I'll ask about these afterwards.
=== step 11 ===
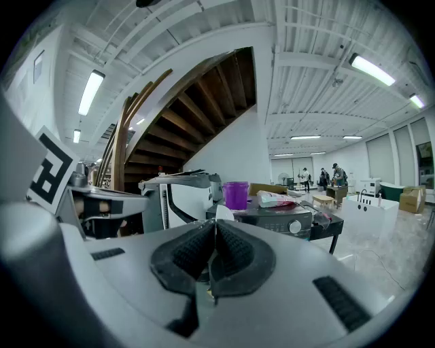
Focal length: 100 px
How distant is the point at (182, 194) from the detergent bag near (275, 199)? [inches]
26.7 in.
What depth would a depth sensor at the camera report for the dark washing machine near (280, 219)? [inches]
16.9 in.
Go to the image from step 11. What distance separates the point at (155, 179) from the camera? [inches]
33.2 in.
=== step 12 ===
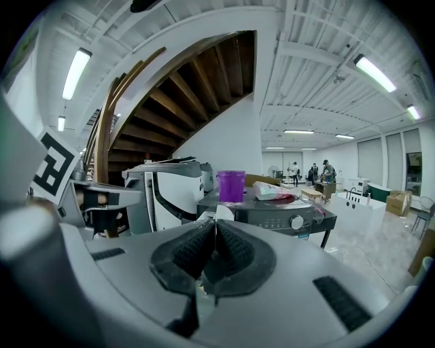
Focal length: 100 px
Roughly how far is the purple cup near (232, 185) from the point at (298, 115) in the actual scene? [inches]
133.7 in.
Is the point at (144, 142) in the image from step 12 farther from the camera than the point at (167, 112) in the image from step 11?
Yep.
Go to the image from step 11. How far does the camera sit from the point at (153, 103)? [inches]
40.2 in.
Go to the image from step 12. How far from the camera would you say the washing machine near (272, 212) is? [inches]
15.7 in.
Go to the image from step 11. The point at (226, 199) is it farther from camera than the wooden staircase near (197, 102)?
Nope.
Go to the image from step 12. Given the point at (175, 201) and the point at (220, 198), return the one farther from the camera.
The point at (175, 201).
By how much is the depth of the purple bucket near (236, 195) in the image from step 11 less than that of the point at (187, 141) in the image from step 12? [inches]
54.5 in.
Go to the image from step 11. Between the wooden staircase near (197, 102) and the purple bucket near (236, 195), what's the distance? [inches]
52.8 in.
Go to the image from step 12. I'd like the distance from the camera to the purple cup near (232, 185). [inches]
20.5 in.
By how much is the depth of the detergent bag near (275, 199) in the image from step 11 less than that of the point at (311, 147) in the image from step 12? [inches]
116.8 in.
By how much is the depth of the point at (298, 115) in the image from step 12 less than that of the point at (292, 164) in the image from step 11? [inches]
77.8 in.
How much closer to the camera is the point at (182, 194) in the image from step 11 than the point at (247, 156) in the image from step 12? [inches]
42.7 in.
